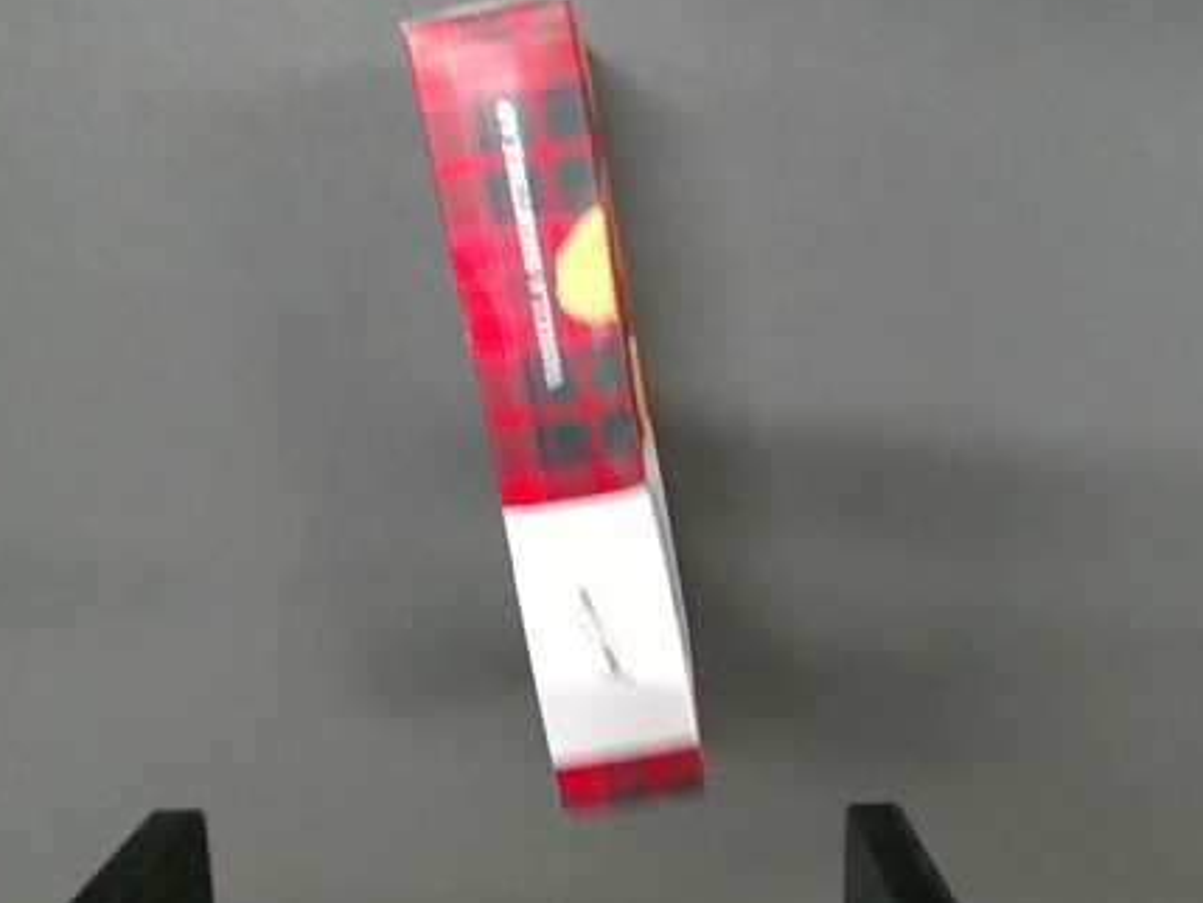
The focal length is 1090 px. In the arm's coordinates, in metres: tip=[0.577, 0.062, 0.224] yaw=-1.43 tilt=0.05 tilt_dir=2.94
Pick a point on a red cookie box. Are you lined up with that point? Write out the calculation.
Red cookie box: at (573, 410)
Where the gripper would land: (559, 554)
Gap right in the picture ≈ 0.005 m
Gap up in the picture ≈ 0.040 m
Picture right, in the arm's axes = (cos(yaw), sin(yaw)) = (cos(-1.43), sin(-1.43)) = (0.140, -0.990)
Picture up, in the arm's axes = (-sin(yaw), cos(yaw)) = (0.990, 0.140)
Move = gap right × picture right + gap up × picture up = 0.005 × (0.140, -0.990) + 0.040 × (0.990, 0.140) = (0.040, 0.001) m
Target = tip + move = (0.577, 0.062) + (0.040, 0.001) = (0.617, 0.063) m
Distance to move = √(0.040² + 0.001²) = 0.040 m
Lined up (within 0.02 m)? 0.040 ≥ 0.02, so no
